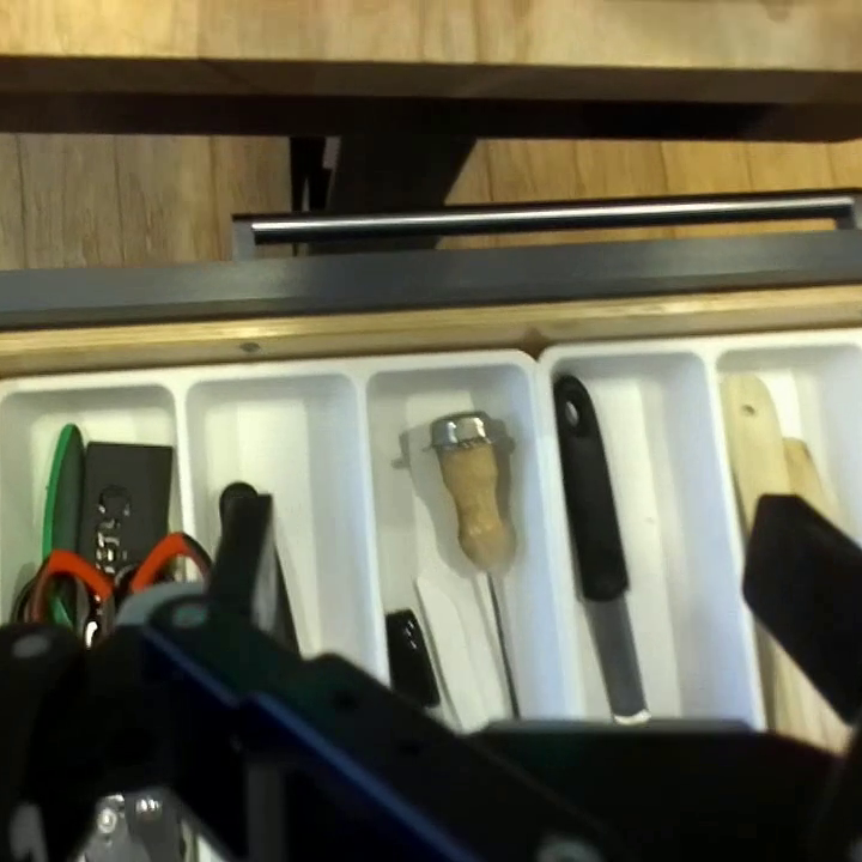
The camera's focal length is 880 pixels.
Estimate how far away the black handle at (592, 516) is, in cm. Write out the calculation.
Actual size ≈ 12.4 cm
Opposite edges: (570, 376), (606, 600)
Size in pixels = sqrt((606 - 570)^2 + (600 - 376)^2) = 227 px
Depth = focal length * actual size / size in pixels = 880 * 12.4 / 227 = 48.1 cm
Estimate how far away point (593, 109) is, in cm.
47.4
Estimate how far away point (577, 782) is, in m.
0.089
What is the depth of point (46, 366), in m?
0.454
